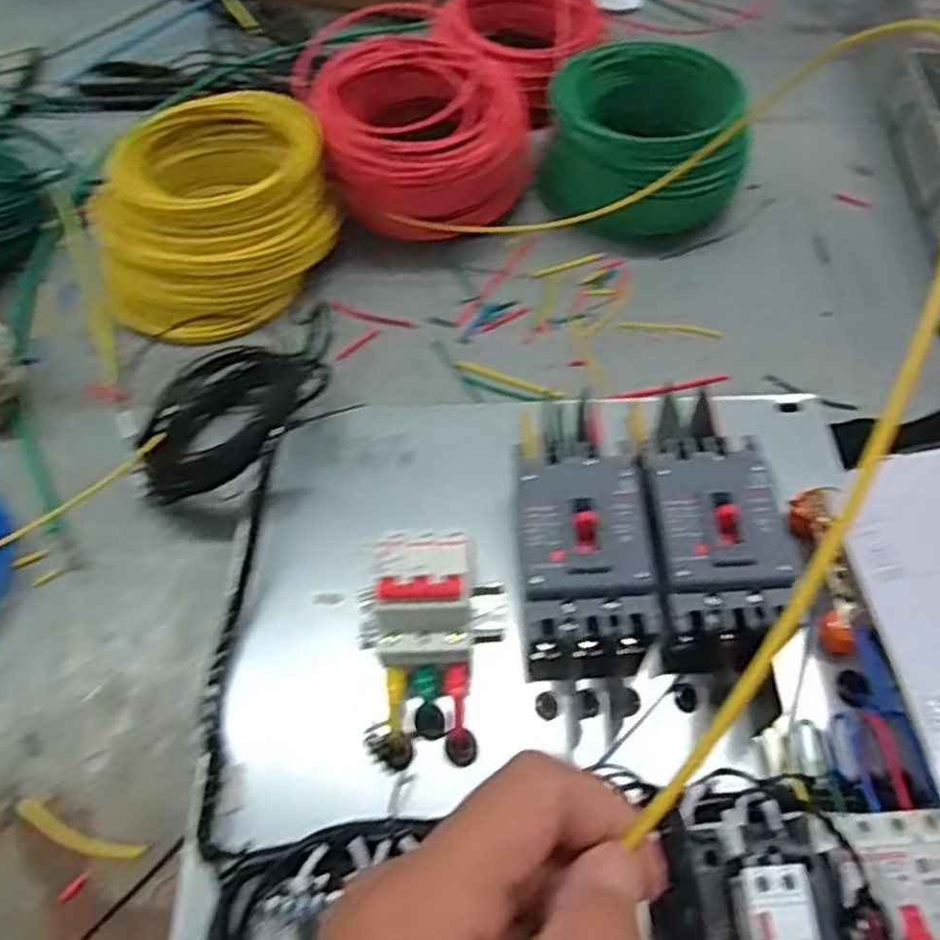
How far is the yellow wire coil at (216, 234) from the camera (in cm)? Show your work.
Endpoints: (214, 95), (214, 343)
Real span: about 20.5 cm
Apparent span = 343 - 95 = 248 px
Focal length: about 770 px
Distance from the camera = focal length * real span / apparent span = 770 * 20.5 / 248 = 63.6 cm
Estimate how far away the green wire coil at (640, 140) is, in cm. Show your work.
Endpoints: (543, 149), (750, 149)
Real span: about 19.3 cm
Apparent span = 750 - 543 = 207 px
Distance from the camera = focal length * real span / apparent span = 770 * 19.3 / 207 = 71.8 cm
